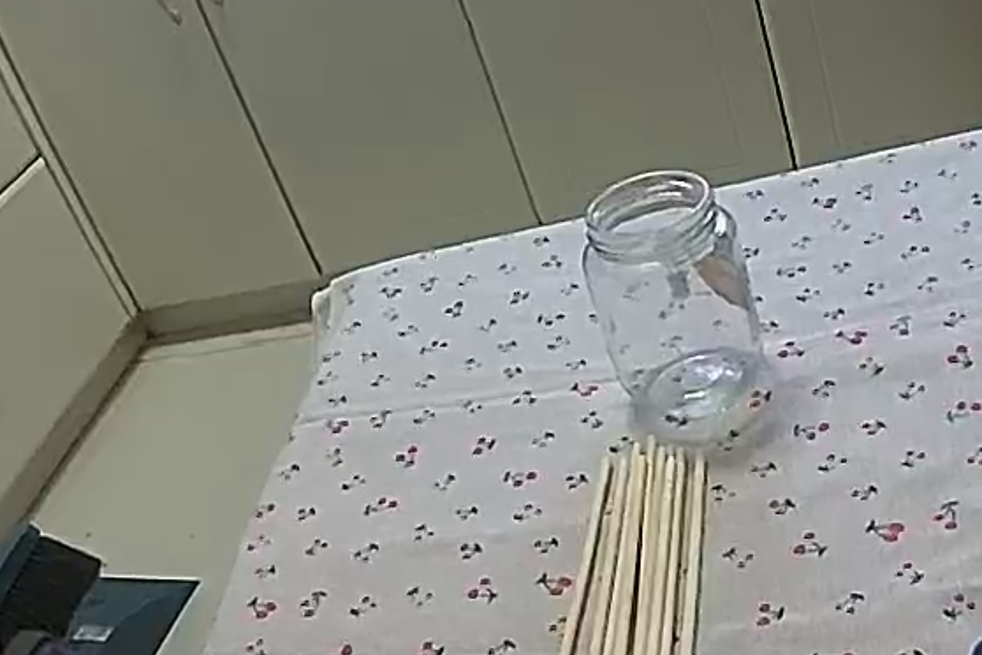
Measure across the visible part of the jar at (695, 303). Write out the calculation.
Physical span: about 7.9 cm
Edges: (601, 326), (749, 291)
Span in the image = sqrt((749 - 601)^2 + (326 - 291)^2) = 152 px
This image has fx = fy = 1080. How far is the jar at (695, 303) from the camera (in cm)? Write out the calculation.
Depth = focal length * physical span / span in the image = 1080 * 7.9 / 152 = 56.1 cm
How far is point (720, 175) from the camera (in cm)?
145.7
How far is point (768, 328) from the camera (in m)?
0.629
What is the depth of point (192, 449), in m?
1.528
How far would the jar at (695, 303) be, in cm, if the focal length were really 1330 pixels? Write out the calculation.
Depth = focal length * physical span / span in the image = 1330 * 7.9 / 152 = 69.1 cm
